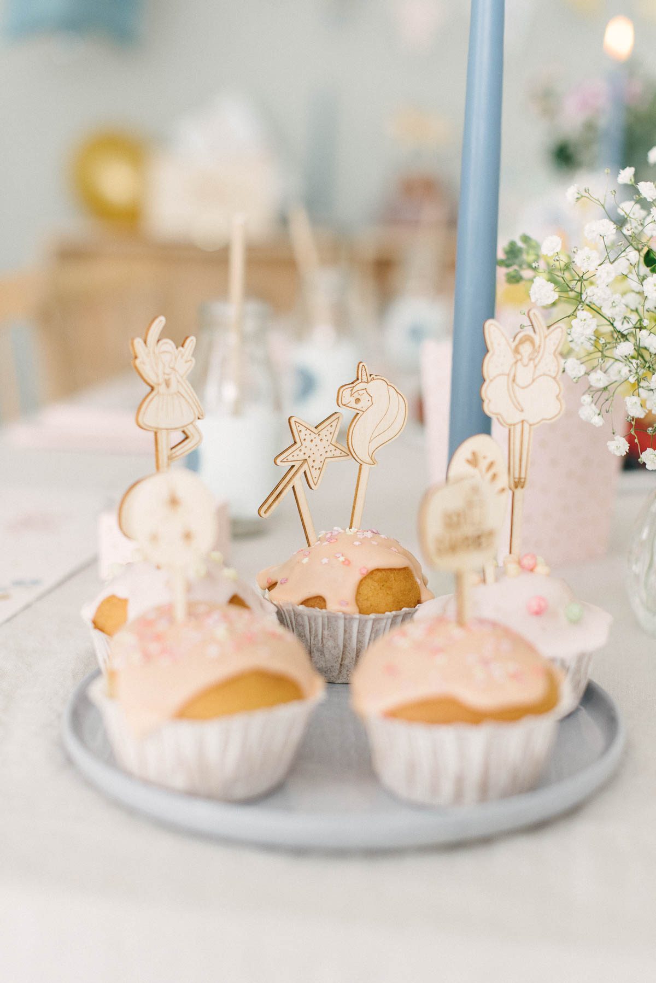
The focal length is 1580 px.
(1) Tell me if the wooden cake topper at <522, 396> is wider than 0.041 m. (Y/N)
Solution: N
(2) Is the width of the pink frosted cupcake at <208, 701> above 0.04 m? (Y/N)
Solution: Y
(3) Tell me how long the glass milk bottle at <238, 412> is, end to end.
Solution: 0.136 m
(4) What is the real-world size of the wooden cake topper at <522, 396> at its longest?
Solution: 0.092 m
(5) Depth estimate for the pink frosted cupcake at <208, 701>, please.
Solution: 0.505 m
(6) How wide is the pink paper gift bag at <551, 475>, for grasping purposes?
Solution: 0.096 m
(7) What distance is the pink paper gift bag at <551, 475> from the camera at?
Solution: 0.821 m
